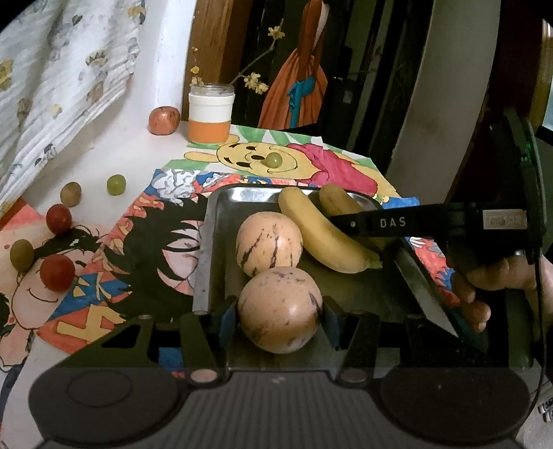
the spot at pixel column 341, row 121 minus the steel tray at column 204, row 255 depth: 1616 mm
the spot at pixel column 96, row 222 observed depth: 214 mm
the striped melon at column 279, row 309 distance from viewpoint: 127 mm
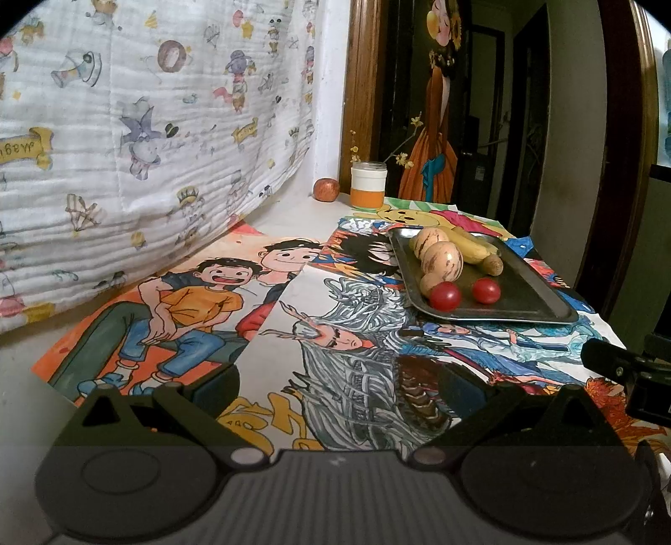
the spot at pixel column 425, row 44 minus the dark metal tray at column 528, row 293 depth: 542 mm
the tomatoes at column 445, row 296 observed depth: 282 mm
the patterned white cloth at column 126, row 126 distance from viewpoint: 183 mm
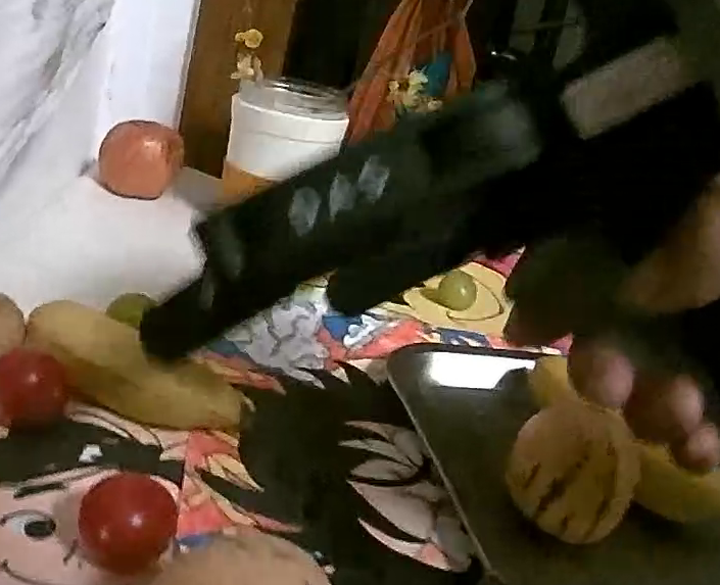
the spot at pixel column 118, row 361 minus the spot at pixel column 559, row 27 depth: -2121 mm
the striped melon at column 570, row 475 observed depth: 265 mm
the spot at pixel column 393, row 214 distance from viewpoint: 164 mm
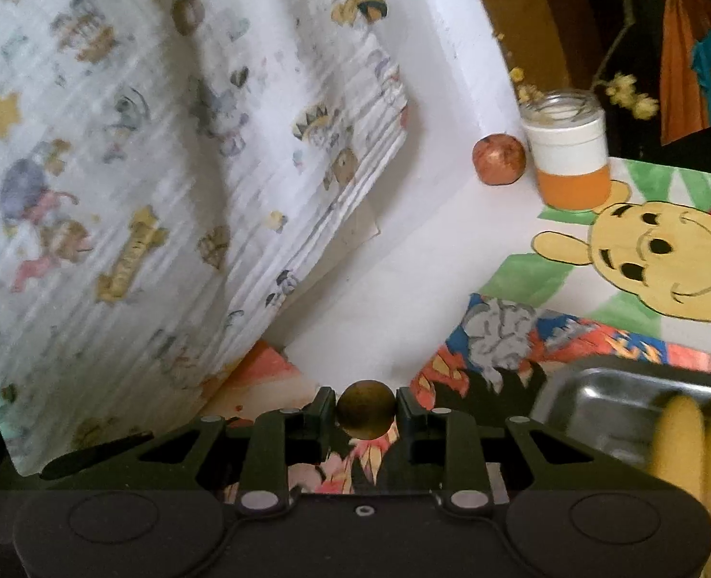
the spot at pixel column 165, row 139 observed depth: 201 mm
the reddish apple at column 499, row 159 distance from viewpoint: 361 mm
